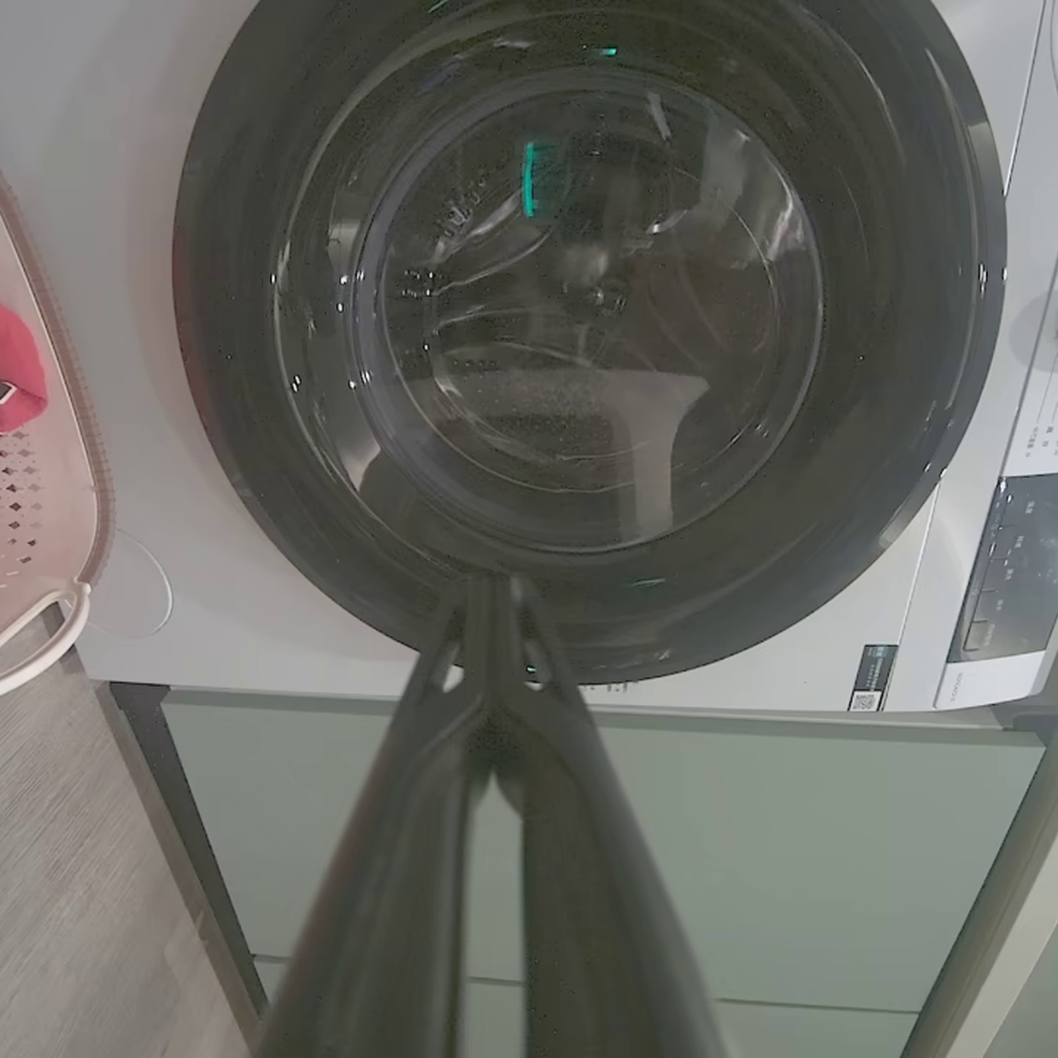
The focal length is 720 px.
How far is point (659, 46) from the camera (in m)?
0.389
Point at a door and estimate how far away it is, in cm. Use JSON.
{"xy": [587, 324], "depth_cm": 49.1}
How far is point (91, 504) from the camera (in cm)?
51.2
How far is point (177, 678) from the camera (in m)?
0.656
